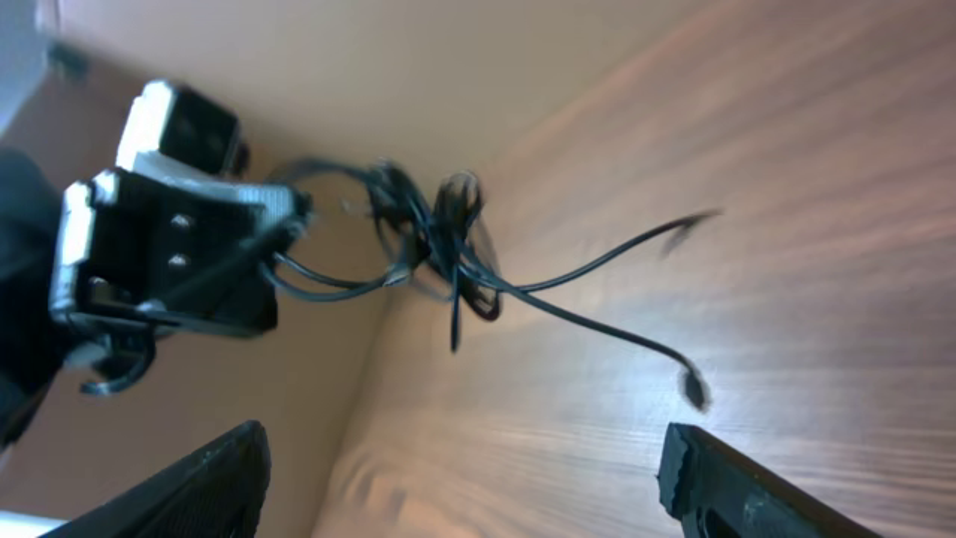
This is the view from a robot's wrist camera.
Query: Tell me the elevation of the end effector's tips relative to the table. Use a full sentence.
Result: The fingertips are 0.29 m off the table.
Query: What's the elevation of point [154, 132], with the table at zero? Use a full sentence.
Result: Point [154, 132] is 0.40 m above the table.
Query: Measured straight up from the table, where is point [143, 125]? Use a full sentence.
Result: Relative to the table, the height of point [143, 125] is 0.41 m.
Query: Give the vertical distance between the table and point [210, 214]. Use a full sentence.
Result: Measured up from the table, point [210, 214] is at 0.36 m.
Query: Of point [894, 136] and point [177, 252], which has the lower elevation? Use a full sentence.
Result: The one that's lower is point [894, 136].
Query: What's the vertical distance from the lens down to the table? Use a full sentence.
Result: The camera is 0.35 m above the table.
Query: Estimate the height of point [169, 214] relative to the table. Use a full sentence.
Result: Measured up from the table, point [169, 214] is at 0.38 m.
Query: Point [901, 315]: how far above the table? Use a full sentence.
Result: Point [901, 315] is 0.00 m above the table.
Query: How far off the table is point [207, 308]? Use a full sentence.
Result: Relative to the table, the height of point [207, 308] is 0.34 m.
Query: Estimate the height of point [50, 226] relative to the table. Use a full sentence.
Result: Point [50, 226] is 0.43 m above the table.
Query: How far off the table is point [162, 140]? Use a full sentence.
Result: Relative to the table, the height of point [162, 140] is 0.40 m.
